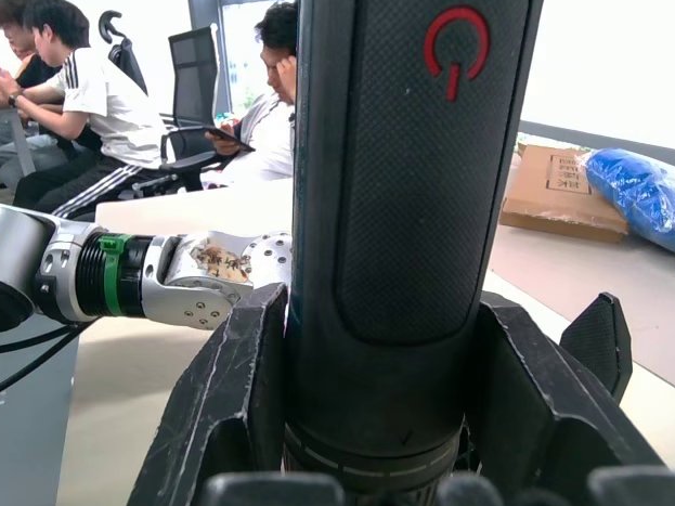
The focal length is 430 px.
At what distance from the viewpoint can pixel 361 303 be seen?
66 mm

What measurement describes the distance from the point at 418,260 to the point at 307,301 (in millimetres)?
19

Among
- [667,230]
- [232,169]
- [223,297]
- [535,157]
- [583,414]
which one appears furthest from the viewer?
[232,169]

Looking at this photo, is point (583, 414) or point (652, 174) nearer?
point (583, 414)

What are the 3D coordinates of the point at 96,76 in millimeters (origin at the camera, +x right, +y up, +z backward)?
(-993, 730, -1740)

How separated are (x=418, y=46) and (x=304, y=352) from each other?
0.167 ft

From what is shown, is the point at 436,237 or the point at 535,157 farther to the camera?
the point at 535,157

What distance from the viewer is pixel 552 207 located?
0.515 meters

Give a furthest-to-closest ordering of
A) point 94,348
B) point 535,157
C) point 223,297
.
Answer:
point 535,157 > point 94,348 > point 223,297

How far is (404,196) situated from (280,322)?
0.120 ft

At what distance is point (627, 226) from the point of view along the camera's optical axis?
0.482m

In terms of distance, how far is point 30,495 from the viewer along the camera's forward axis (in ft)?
0.829

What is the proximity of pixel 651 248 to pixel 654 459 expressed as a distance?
0.544 meters

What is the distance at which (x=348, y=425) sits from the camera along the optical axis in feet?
0.247

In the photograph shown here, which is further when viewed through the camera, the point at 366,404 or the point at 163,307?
the point at 163,307

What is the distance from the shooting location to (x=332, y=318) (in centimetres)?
6.8

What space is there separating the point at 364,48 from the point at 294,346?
0.050 metres

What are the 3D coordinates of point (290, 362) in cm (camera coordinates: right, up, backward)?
(-0.8, -2.0, -7.9)

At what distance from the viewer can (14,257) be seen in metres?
0.243

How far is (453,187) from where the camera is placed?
0.061m

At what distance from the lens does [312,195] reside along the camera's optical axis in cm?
6.3

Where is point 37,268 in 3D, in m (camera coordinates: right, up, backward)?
(-0.179, -0.009, -0.254)
